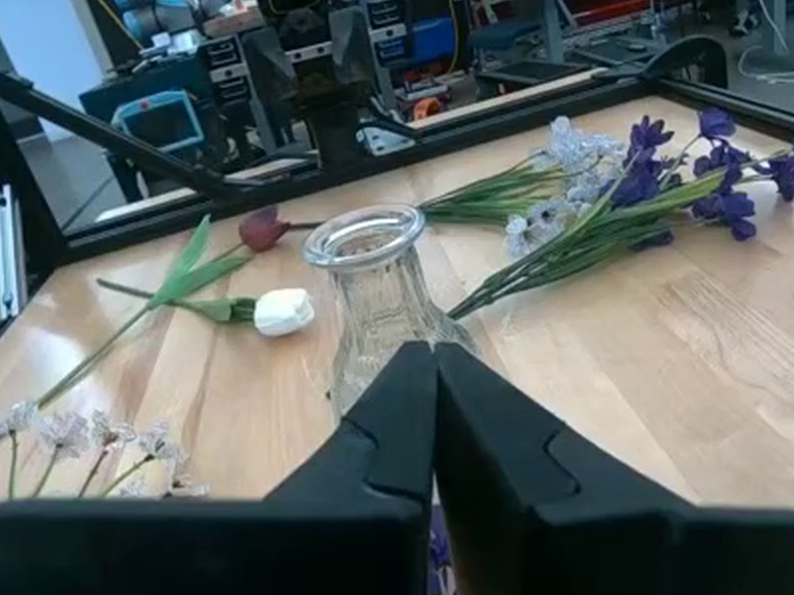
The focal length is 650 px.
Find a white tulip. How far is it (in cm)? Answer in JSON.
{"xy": [285, 311], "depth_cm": 44.3}
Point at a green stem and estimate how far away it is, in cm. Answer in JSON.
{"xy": [148, 458], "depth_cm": 37.1}
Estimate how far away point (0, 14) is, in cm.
464.8
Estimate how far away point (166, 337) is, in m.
0.509
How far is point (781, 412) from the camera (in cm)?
28.6
